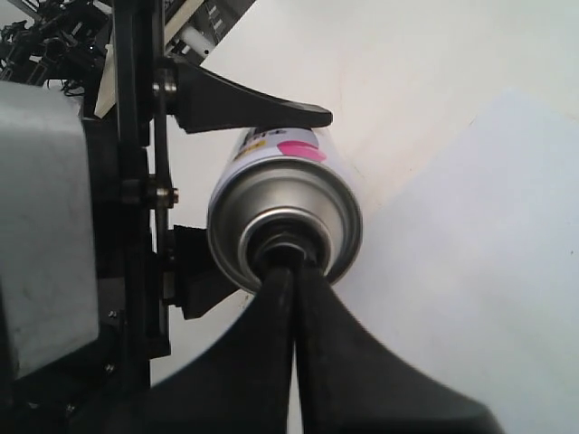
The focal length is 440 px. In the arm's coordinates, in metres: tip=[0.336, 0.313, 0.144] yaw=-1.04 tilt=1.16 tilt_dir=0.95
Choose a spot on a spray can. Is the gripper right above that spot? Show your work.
Spray can: at (284, 192)
Going straight down, the gripper lands at: (513, 416)
Gap right in the picture ~ -0.003 m
Gap up in the picture ~ 0.046 m
Picture right, in the arm's axes = (cos(yaw), sin(yaw)) = (cos(-1.04), sin(-1.04)) = (0.506, -0.862)
Picture up, in the arm's axes = (-sin(yaw), cos(yaw)) = (0.862, 0.506)
Move = gap right * picture right + gap up * picture up = -0.003 * (0.506, -0.862) + 0.046 * (0.862, 0.506) = (0.038, 0.026) m
Goal = tip + move = (0.336, 0.313) + (0.038, 0.026) = (0.374, 0.339) m
Length of the move = sqrt(0.038**2 + 0.026**2) = 0.046 m
Lined up (within 0.02 m)? 0.046 >= 0.02, so no
